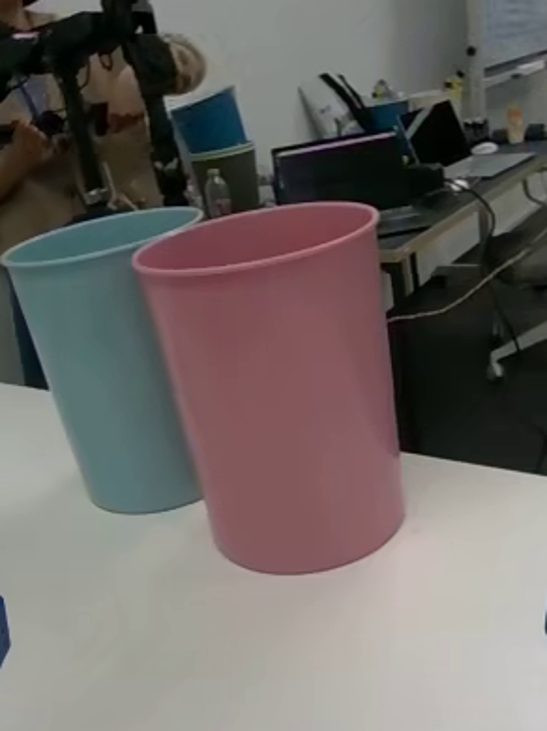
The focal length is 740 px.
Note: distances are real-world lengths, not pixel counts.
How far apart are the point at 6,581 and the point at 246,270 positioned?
307mm

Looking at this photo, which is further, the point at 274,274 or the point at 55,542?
the point at 55,542

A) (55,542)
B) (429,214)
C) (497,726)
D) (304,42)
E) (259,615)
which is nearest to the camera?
(497,726)

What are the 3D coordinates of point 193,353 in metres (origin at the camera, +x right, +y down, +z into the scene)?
(-0.048, -0.007, 0.449)

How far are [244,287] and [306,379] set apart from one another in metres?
0.068

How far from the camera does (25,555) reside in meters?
0.566

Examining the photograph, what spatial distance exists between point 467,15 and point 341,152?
2068 millimetres

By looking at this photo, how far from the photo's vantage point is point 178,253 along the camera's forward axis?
0.540 m

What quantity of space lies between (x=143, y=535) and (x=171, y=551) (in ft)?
0.128

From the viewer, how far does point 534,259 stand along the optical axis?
219.9 cm

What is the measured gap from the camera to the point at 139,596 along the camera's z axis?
49.5 cm

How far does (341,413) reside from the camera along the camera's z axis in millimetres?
458

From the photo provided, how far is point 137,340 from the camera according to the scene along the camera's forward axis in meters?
0.543

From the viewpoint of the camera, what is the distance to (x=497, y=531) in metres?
0.494

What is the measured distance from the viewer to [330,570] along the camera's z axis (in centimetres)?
48.7

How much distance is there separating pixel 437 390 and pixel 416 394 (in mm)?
75

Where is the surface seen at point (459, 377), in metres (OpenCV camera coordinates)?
(0.636, 0.043, 2.519)

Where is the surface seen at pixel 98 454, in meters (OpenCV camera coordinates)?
(-0.139, 0.071, 0.584)

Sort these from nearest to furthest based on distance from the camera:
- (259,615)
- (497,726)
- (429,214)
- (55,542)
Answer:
(497,726), (259,615), (55,542), (429,214)

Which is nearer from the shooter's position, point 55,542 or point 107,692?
point 107,692

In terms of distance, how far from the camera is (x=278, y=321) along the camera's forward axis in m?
0.423

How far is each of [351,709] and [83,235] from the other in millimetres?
435

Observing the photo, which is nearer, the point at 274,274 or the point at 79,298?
the point at 274,274
